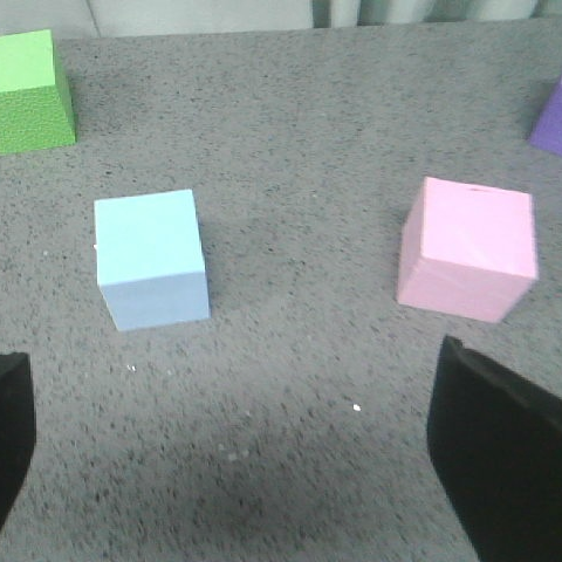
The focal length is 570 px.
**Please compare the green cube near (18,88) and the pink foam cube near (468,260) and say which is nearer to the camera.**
the pink foam cube

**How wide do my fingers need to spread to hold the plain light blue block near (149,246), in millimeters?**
58 millimeters

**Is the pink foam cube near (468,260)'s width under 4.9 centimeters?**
no

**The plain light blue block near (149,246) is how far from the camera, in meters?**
0.329 meters

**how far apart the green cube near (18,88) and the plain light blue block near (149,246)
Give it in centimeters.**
16.5 centimeters

